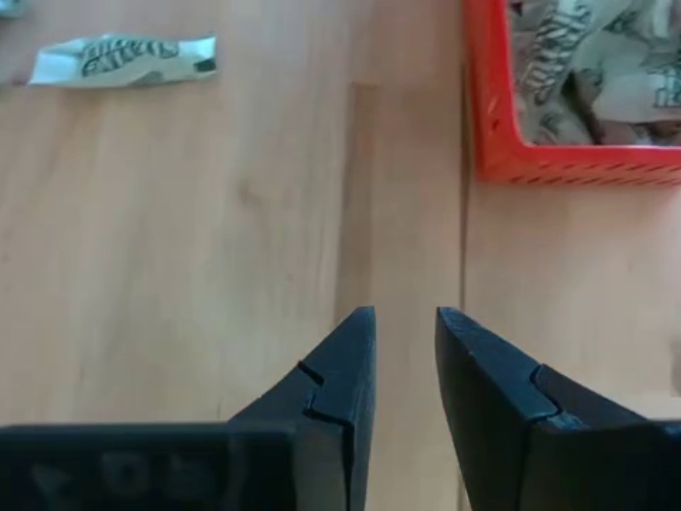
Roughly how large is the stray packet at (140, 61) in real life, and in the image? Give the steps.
Actual size ~ 5.7 cm
Opposite edges: (37, 61), (214, 61)
Apparent size = 214 - 37 = 177 px
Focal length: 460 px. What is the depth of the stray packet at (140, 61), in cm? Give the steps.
Depth = focal length * actual size / apparent size = 460 * 5.7 / 177 = 14.8 cm
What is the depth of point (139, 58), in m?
0.154
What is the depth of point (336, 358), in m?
0.078
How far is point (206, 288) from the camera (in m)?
0.153
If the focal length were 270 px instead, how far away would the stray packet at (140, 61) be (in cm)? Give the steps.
Depth = focal length * actual size / apparent size = 270 * 5.7 / 177 = 8.7 cm
